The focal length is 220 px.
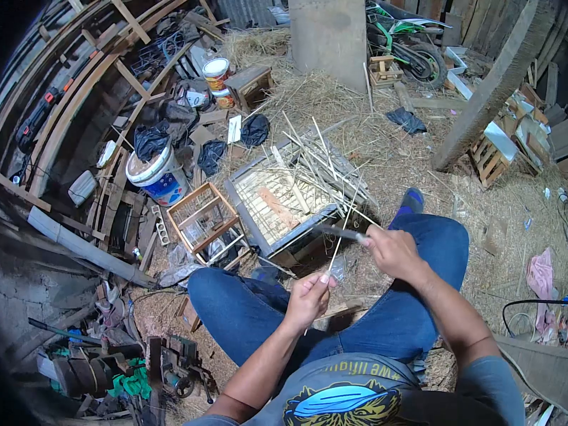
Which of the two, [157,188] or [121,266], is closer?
[121,266]

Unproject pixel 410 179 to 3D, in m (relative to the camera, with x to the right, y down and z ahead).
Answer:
(0.631, -0.175, 0.966)

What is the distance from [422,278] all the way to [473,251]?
2.568 ft

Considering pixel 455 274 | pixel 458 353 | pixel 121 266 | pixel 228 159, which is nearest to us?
pixel 458 353

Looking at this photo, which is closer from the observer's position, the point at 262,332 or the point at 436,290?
the point at 436,290

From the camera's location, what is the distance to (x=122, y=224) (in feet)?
4.07

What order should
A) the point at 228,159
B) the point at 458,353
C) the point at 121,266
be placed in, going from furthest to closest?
1. the point at 228,159
2. the point at 121,266
3. the point at 458,353

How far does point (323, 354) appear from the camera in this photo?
434mm

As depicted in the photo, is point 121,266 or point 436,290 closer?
point 436,290

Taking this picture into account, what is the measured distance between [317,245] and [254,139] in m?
0.73

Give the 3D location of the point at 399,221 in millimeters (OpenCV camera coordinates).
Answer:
(487, 34, 835)

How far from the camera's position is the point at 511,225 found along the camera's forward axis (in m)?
0.71

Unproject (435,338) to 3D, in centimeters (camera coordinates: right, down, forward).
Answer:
(37.5, 32.1, 38.7)

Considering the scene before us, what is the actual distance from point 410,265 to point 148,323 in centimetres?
121.7

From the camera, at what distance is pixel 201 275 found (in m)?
0.52

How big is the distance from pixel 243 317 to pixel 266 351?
0.13m

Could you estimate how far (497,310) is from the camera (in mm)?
588

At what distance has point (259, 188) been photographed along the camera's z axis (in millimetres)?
758

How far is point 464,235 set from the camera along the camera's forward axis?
16.25 inches

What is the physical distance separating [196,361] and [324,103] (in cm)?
164.0

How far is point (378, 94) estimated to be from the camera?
4.040 ft

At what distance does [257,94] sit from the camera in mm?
1432

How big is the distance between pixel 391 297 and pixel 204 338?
0.90m
